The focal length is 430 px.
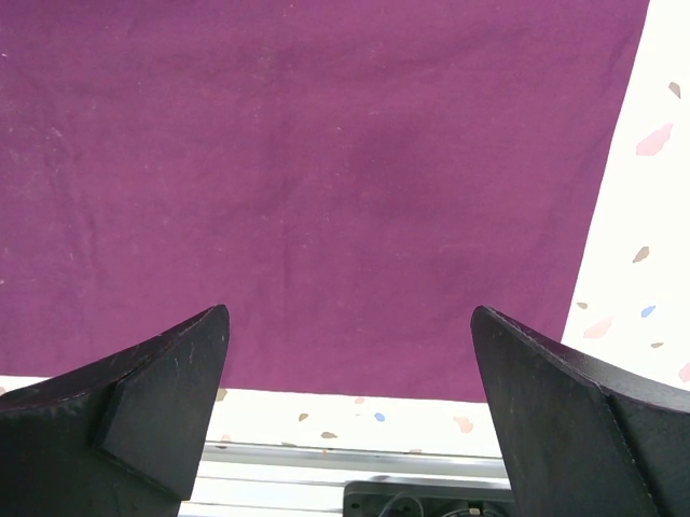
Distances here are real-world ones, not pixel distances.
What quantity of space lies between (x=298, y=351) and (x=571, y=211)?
7.59 inches

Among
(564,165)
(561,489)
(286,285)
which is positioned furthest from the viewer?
(286,285)

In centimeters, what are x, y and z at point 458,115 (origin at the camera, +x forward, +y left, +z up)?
(22.8, -5.7, 8.1)

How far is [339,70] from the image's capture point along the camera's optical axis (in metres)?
0.22

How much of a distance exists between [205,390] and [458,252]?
0.578 ft

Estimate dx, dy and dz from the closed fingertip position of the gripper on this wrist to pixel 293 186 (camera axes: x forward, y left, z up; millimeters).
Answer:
(96, 33, 63)

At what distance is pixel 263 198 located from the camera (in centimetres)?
24.8

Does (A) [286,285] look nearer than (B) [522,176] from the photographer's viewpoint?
No

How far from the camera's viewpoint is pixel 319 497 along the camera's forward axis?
0.34m

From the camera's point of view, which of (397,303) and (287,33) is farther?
(397,303)

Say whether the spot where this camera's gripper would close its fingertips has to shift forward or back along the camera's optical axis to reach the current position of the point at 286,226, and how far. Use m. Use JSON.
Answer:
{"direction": "forward", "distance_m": 0.105}

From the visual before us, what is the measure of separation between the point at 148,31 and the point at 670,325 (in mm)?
357

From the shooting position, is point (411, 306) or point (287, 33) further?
point (411, 306)

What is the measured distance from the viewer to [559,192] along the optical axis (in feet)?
0.79

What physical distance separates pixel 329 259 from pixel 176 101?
122 mm

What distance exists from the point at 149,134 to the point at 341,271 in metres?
0.14

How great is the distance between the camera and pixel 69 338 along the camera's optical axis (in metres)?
0.29

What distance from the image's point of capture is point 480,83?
221 mm

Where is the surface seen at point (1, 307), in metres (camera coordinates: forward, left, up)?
(0.282, 0.237, -0.028)

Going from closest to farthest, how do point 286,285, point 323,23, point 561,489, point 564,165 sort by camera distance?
point 561,489
point 323,23
point 564,165
point 286,285

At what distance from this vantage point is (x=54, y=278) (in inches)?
10.71

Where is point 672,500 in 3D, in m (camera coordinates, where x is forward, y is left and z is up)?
(0.061, -0.046, -0.034)

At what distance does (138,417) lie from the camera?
0.09 m

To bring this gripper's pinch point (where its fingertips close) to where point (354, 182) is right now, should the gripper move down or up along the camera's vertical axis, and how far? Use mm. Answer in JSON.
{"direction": "up", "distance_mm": 65}

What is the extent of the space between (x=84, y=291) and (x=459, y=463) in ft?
0.97

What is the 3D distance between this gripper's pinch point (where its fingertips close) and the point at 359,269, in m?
0.12

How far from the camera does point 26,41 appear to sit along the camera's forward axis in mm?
219
